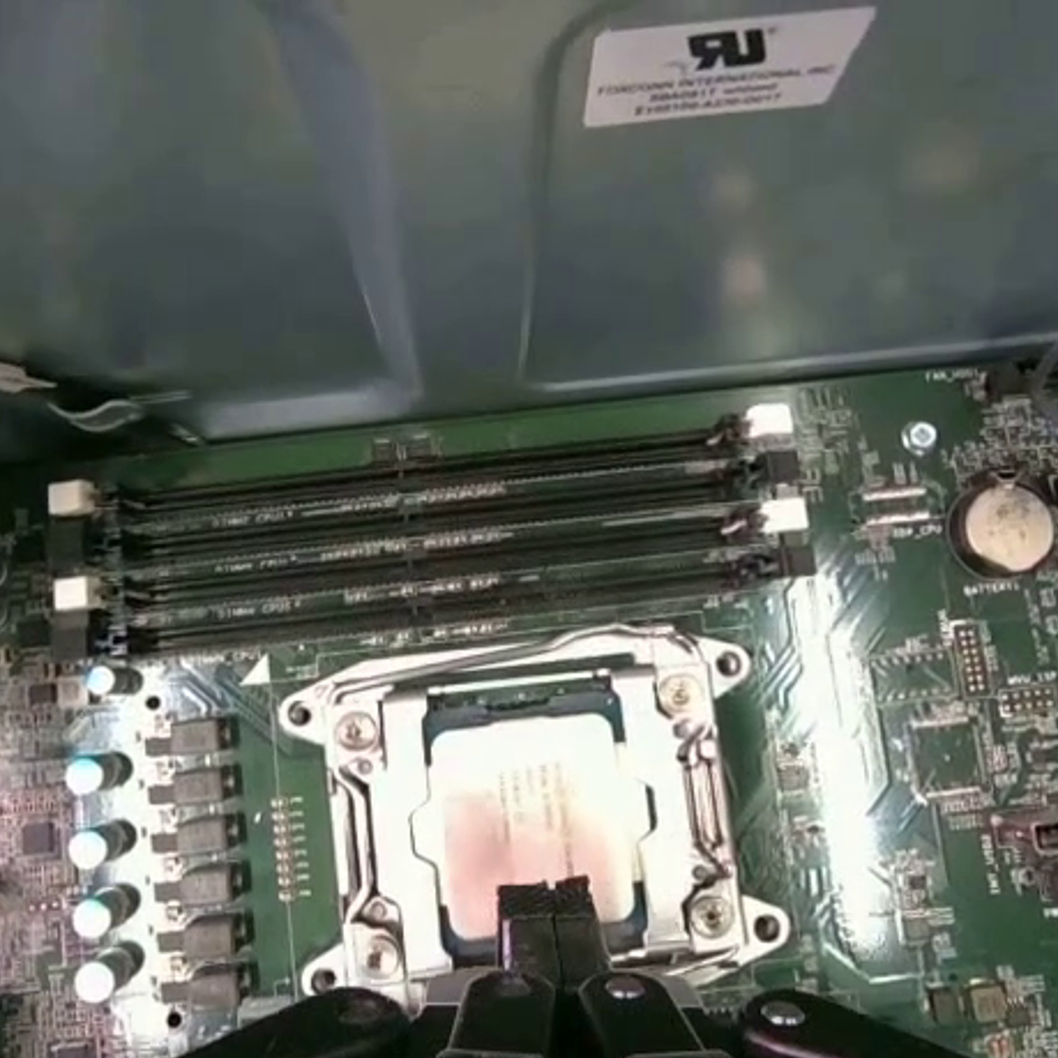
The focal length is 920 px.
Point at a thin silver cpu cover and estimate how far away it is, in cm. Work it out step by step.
Location: (674, 796)
Edge pixels: (333, 831), (727, 788)
Apparent span = √((727 - 333)² + (831 - 788)²) = 396 px
Physical span ≈ 8.3 cm
Depth = focal length × physical span / apparent span = 920 × 8.3 / 396 = 19.3 cm
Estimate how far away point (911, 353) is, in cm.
20.6
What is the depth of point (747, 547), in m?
0.199
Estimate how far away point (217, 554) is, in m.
0.202
